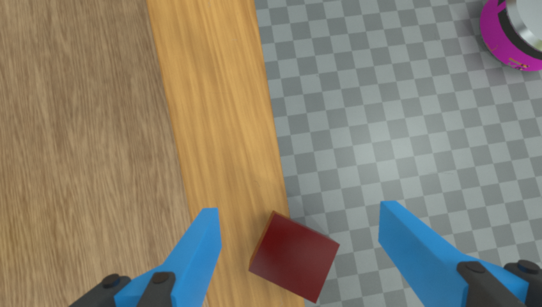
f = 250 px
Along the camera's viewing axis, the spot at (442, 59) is 23.6 cm out.
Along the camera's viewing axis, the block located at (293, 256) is 17.8 cm out.
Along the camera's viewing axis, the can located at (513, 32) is 21.1 cm out.
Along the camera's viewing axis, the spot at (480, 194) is 21.9 cm out.
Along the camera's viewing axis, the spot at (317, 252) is 17.9 cm out.
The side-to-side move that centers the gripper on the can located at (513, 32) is 18.8 cm to the right.
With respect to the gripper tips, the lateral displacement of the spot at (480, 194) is 16.8 cm to the right.
